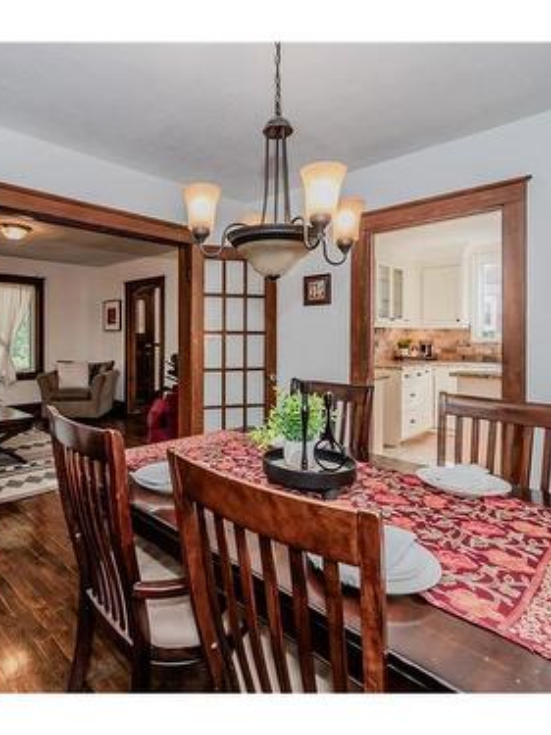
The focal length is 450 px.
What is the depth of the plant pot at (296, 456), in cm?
149.6
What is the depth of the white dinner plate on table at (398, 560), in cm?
90.7
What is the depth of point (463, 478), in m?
1.448
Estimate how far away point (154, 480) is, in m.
1.511
